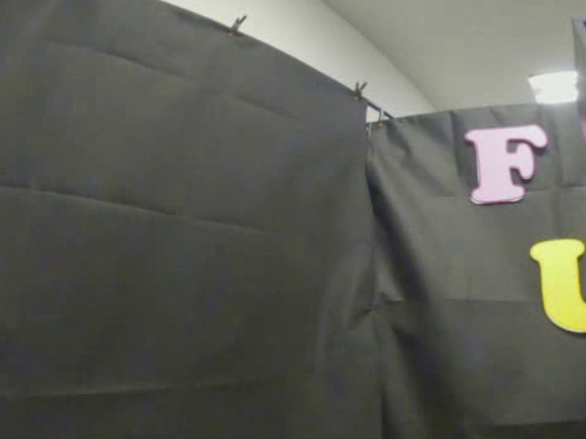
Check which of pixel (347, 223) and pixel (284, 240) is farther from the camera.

pixel (347, 223)

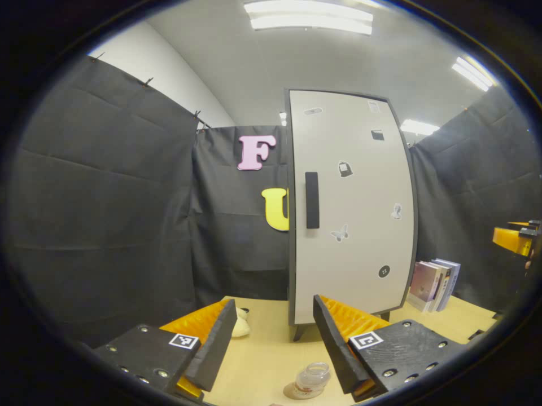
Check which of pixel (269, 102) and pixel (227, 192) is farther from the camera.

pixel (269, 102)

